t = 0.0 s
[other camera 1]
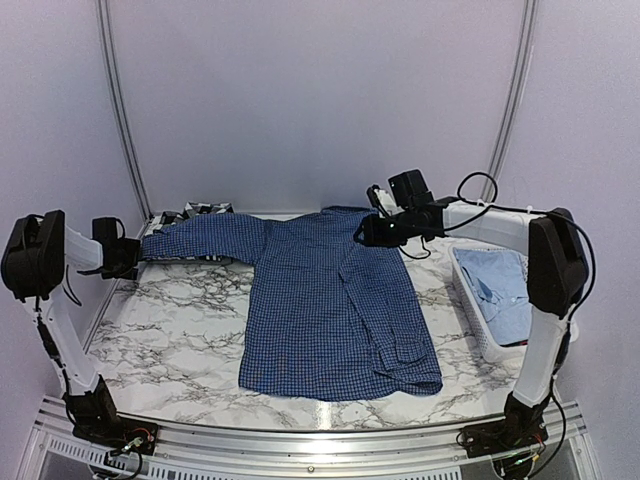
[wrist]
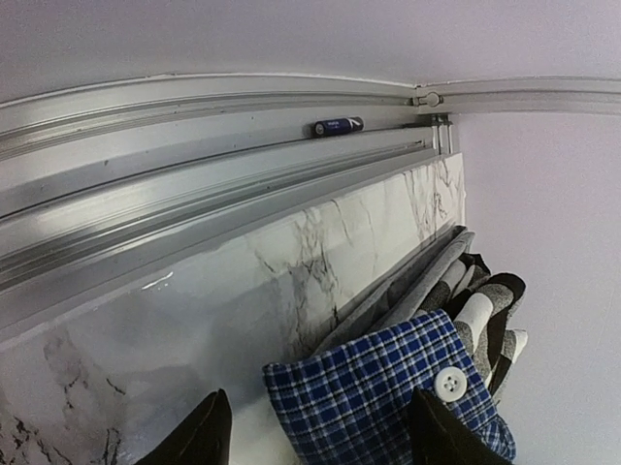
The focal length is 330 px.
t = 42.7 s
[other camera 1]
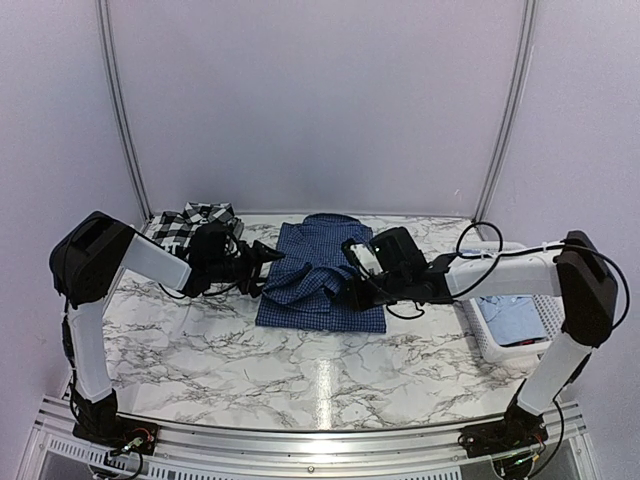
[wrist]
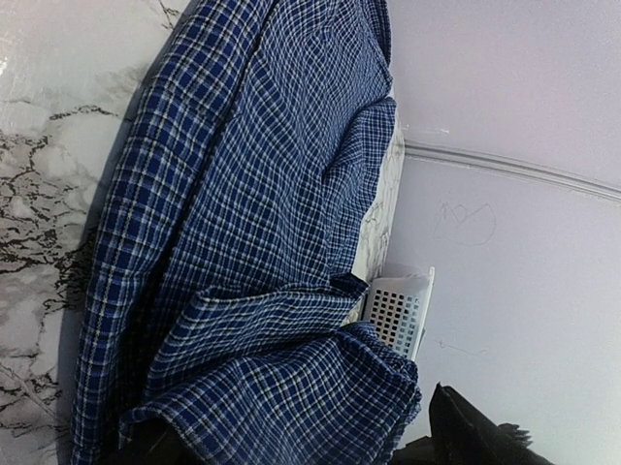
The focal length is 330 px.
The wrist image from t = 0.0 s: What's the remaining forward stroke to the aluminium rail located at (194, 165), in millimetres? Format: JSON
{"answer_mm": 49}
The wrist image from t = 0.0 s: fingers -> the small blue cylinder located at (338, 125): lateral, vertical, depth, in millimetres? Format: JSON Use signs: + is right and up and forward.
{"right_mm": 12, "up_mm": 70, "forward_mm": 148}
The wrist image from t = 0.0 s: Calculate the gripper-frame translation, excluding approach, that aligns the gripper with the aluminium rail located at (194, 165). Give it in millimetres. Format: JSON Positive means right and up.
{"right_mm": -45, "up_mm": 65}
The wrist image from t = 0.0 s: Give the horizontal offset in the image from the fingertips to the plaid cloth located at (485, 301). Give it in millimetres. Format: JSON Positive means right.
{"right_mm": 100}
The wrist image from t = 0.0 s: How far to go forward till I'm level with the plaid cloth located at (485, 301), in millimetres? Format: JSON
{"answer_mm": 82}
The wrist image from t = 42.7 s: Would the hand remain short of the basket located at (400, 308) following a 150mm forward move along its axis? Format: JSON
{"answer": true}
